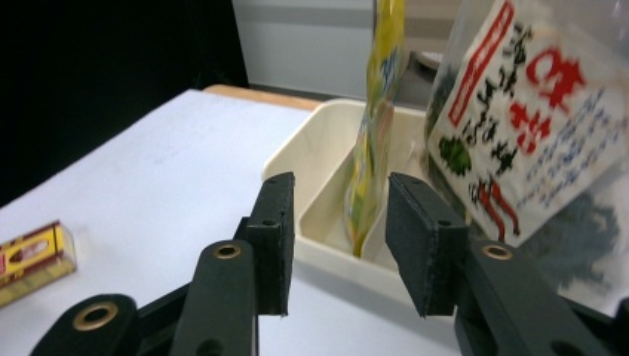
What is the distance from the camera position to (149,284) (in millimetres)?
294

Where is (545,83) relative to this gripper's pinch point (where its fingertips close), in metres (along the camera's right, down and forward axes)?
(0.098, -0.050, 0.036)

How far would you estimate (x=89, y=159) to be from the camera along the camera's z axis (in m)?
0.457

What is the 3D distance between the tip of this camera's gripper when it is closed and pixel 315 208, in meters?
0.159

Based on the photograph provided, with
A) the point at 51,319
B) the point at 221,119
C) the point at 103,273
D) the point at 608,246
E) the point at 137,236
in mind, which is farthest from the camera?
the point at 221,119

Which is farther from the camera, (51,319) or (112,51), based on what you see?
(112,51)

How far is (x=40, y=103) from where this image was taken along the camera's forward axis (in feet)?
3.694

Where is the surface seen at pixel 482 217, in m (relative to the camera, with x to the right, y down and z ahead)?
(0.109, 0.026, 0.207)

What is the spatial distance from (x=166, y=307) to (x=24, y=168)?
149.1 centimetres

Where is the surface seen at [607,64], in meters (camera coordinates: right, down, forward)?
(0.117, -0.045, 0.127)

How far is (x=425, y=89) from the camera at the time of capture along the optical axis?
67.84 inches

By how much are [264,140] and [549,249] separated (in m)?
0.352

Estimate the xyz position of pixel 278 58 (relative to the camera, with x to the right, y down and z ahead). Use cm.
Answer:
(-17.7, -59.4, 160.5)

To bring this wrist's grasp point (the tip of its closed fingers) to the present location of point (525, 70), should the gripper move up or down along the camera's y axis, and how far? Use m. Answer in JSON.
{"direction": "up", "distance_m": 0.059}

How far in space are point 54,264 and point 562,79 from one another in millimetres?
403

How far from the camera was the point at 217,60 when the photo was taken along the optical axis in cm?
144.7

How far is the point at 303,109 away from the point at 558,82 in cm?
41.5

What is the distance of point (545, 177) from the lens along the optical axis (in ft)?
0.518

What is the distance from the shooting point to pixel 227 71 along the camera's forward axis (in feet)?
4.882

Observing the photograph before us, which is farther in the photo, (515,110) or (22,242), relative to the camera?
(22,242)

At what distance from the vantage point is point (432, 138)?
24.5 centimetres

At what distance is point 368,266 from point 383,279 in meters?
0.016

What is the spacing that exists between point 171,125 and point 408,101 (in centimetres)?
138.3

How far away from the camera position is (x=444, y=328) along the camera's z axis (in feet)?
0.782

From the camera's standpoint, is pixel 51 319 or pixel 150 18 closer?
pixel 51 319

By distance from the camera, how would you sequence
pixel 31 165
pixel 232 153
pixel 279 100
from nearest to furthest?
pixel 232 153 → pixel 279 100 → pixel 31 165

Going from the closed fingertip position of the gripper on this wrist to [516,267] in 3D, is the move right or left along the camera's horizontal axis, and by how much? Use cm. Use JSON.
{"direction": "right", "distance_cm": 3.1}
